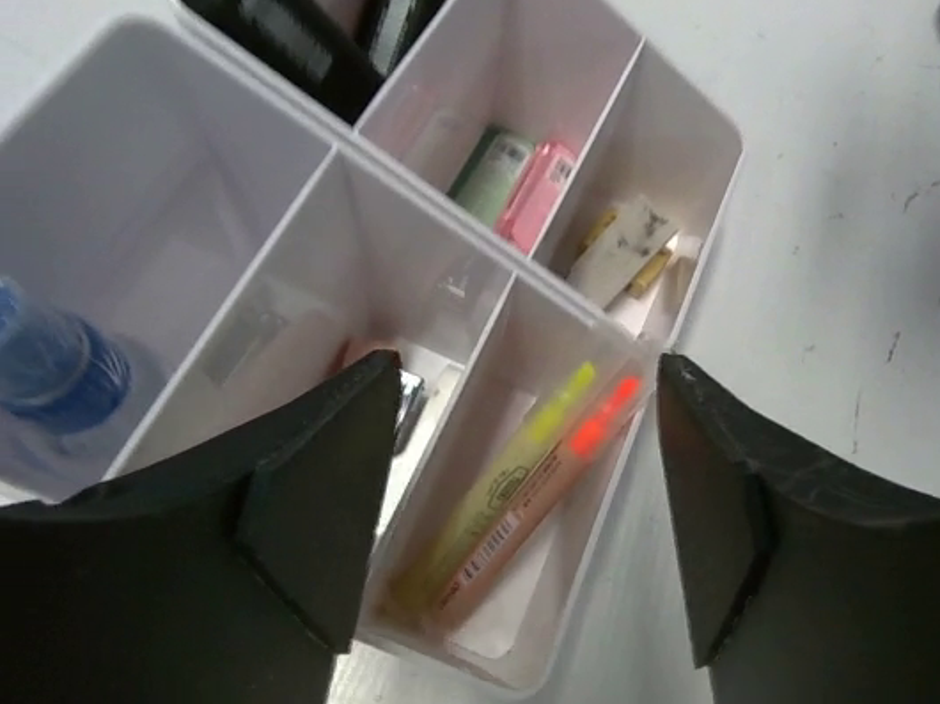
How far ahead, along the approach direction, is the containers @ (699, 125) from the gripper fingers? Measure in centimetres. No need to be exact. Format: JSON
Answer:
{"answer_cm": 12}
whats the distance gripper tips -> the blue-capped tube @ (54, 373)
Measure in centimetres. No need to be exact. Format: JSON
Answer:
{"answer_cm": 9}
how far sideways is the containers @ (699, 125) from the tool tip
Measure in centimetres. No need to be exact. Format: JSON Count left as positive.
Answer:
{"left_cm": -6}
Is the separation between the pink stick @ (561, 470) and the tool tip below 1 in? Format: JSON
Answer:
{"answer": false}
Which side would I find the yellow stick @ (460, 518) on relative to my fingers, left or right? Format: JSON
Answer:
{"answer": "left"}
